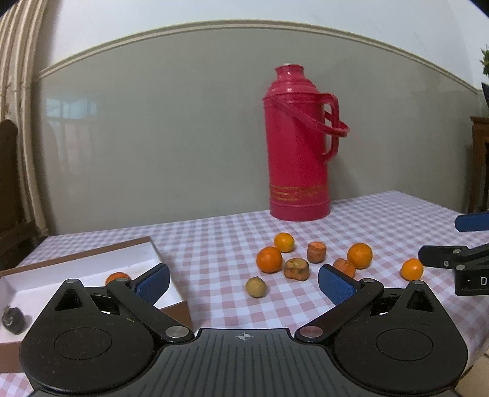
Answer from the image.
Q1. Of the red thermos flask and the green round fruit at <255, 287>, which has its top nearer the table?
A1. the green round fruit

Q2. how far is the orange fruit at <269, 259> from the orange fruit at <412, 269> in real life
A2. 20.5 centimetres

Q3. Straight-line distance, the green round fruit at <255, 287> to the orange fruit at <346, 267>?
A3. 12.2 centimetres

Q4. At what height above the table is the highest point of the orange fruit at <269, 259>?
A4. 3.2 centimetres

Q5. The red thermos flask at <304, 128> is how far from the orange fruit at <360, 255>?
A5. 29.1 centimetres

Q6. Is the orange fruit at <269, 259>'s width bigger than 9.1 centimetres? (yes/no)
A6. no

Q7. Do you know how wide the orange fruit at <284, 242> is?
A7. 3.4 centimetres

